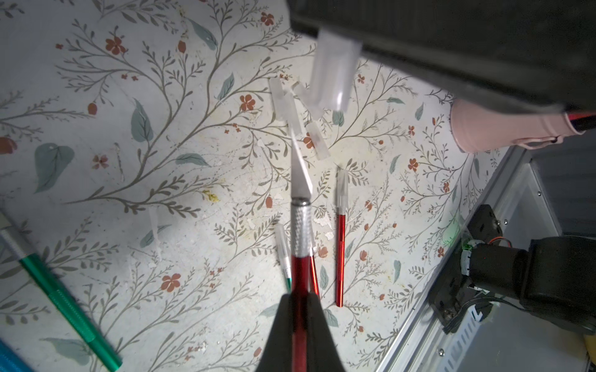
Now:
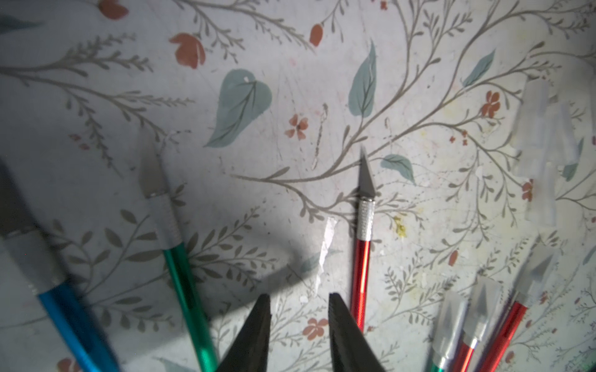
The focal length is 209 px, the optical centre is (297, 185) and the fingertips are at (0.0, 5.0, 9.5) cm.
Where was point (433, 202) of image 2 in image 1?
[232, 172]
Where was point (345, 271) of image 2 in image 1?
[179, 237]
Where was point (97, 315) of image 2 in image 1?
out of view
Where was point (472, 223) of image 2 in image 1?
[272, 175]
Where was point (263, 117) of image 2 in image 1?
[72, 163]
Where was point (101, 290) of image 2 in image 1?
out of view
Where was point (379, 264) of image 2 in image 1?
[206, 224]
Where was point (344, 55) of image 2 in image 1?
[117, 112]
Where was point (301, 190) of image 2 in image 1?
[118, 197]
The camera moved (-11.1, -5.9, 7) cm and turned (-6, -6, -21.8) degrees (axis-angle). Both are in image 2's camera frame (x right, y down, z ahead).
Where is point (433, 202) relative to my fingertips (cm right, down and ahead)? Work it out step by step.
Match in image 1: (232, 172)
Lens distortion: small
Corrected for the turn = (232, 172) rotated by (6, 6, 21.8) degrees = (267, 132)
Shift in x = 267 - 433 = -166 px
Pixels from centre = 267 - 297 = -30 px
Depth = (focal length * move right - pixels from centre * move ahead) / shift = (209 * (-11.1) - (-30) * 7) / (-166) = (-2319.9 - (-210)) / (-166) = -2109.9 / (-166) = 12.7 cm
Right of the camera = (x - centre x) * depth / focal length = (433 - 297) * 12.7 / 209 = 8.3 cm
Down from the camera = (y - centre y) * depth / focal length = (202 - 185) * 12.7 / 209 = 1.0 cm
From the fingertips = (right, down, depth) - fingertips = (8.3, 1.0, 12.7) - (0.0, 5.0, 9.5) = (8.3, -4.0, 3.2) cm
Between the fingers? no
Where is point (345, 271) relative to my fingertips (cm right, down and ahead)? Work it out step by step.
Match in image 1: (179, 237)
Lens distortion: small
Corrected for the turn = (179, 237) rotated by (6, 6, 21.8) degrees = (201, 172)
Shift in x = 201 - 345 = -144 px
Pixels from centre = 201 - 297 = -96 px
Depth = (focal length * move right - pixels from centre * move ahead) / shift = (209 * (-11.1) - (-96) * 7) / (-144) = (-2319.9 - (-672)) / (-144) = -1647.9 / (-144) = 11.4 cm
Right of the camera ≈ 2.7 cm
Down from the camera ≈ 4.4 cm
From the fingertips = (right, down, depth) - fingertips = (2.7, 4.4, 11.4) - (0.0, 5.0, 9.5) = (2.7, -0.6, 1.9) cm
Between the fingers? no
